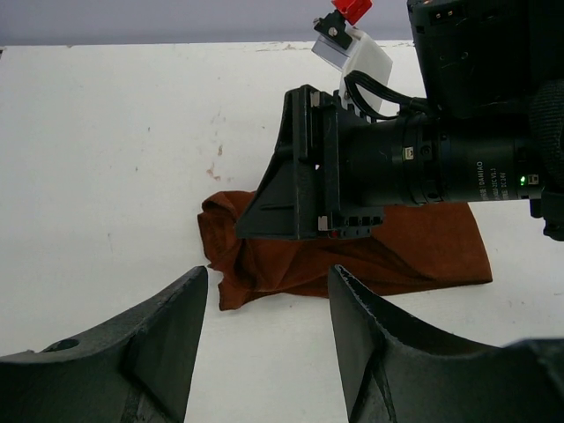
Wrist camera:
Straight-line range from the fingertips to the brown cloth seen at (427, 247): 0.309m.
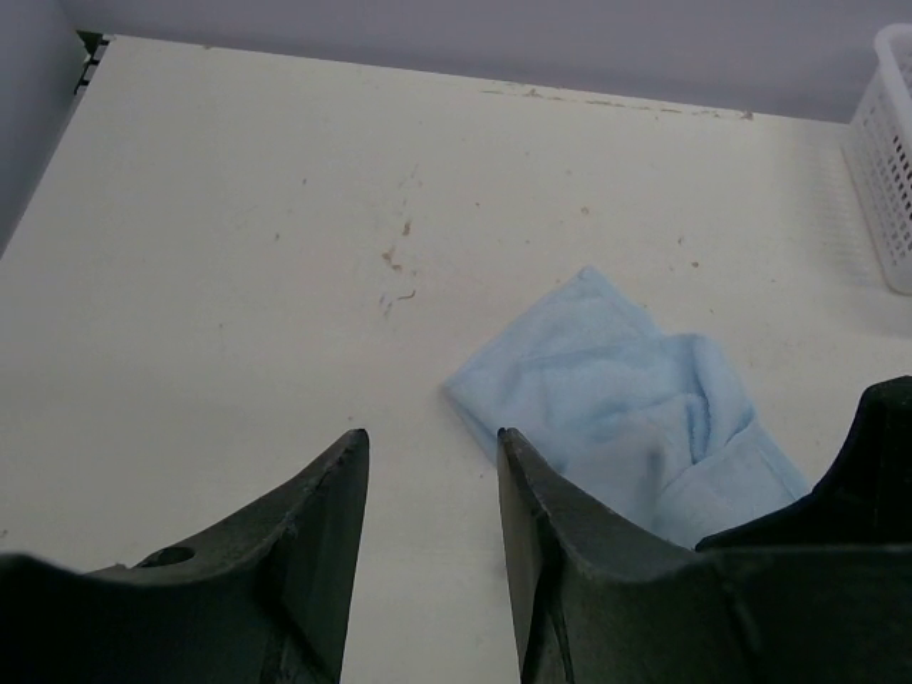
Straight-line range from the fingertips to the blue towel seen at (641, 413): 0.308m.
